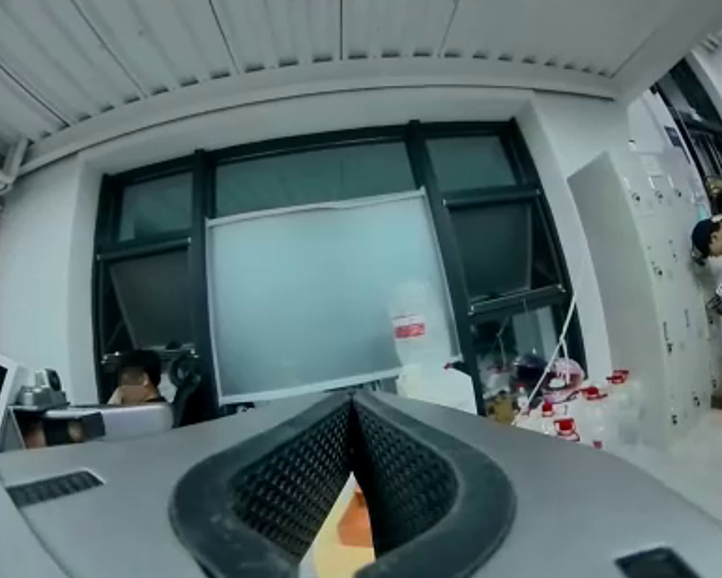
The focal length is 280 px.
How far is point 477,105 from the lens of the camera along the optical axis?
175.4 centimetres

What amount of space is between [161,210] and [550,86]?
3.27m

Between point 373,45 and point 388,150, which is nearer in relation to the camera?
point 373,45

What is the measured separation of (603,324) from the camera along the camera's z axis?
1540 millimetres

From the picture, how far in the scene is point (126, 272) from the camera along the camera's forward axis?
1.76 meters

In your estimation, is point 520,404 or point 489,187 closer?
point 520,404

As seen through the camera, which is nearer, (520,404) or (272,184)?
(520,404)

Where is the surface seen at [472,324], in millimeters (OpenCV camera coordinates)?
(721, 241, 1780)

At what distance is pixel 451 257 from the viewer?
1.79 meters

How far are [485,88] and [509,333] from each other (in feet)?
6.37

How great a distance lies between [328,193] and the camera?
1930 mm

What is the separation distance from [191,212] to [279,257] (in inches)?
27.52

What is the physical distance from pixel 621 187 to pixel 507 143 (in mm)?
1104

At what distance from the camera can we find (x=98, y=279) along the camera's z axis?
1.65m

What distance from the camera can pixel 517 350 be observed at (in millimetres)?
2193

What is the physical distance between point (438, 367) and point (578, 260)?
52.82 inches

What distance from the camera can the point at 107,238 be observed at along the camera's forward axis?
1.76m

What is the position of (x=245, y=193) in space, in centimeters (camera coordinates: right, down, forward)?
(-84.3, -68.0, 189.3)

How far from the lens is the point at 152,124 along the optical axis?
1465mm

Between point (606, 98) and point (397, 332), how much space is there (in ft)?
9.43

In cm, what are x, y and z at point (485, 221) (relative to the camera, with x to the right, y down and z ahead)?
(92.1, -48.2, 194.0)
